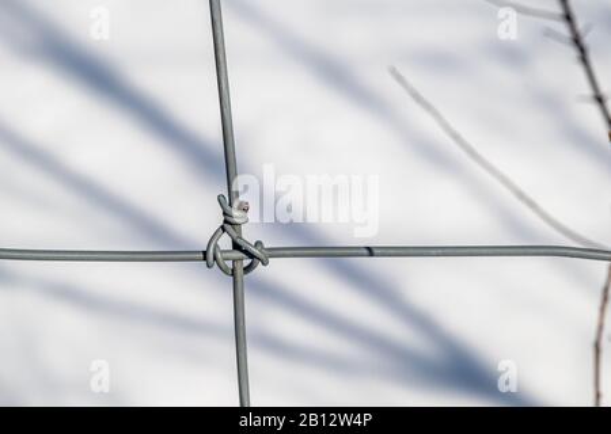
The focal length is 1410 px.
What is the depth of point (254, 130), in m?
0.482
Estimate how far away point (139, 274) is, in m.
0.482
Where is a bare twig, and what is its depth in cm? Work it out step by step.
Pixel: (490, 164)
Opposite edges: (390, 72), (602, 246)
Size in pixels = √((602 - 390)² + (246 - 72)²) = 274 px
True size ≈ 8.8 cm
Distance = focal length × true size / size in pixels = 1410 × 8.8 / 274 = 45.3 cm
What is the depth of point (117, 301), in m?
0.482
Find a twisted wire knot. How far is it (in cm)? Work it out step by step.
Pixel: (243, 244)
Opposite edges: (221, 194), (245, 273)
Size in pixels = √((245 - 221)² + (273 - 194)²) = 83 px
True size ≈ 2.1 cm
Distance = focal length × true size / size in pixels = 1410 × 2.1 / 83 = 35.7 cm
